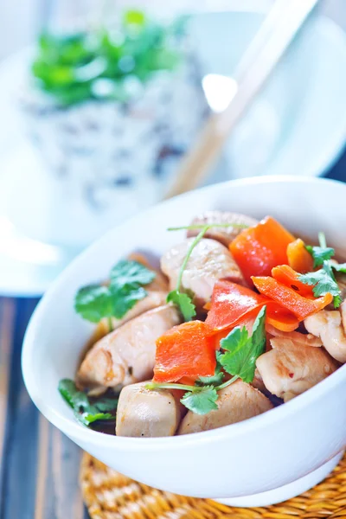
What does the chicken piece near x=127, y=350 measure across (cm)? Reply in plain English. The breadth of the chicken piece near x=127, y=350 is about 2.3 cm.
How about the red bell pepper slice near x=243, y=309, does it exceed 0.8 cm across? yep
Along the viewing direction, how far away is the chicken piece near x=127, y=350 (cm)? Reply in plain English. The depth of the chicken piece near x=127, y=350 is 39.6 cm.
